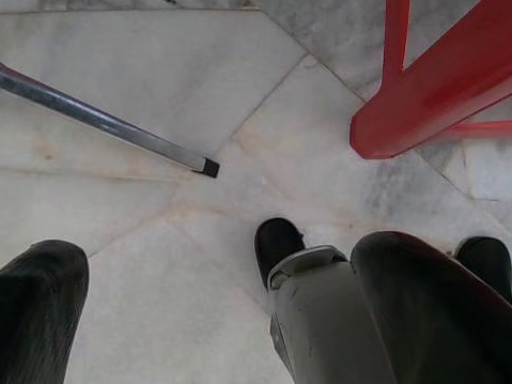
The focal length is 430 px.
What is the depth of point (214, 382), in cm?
64.7
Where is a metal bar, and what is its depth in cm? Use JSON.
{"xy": [482, 61], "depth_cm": 35.1}
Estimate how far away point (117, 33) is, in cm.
63.5
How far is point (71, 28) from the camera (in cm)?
64.0
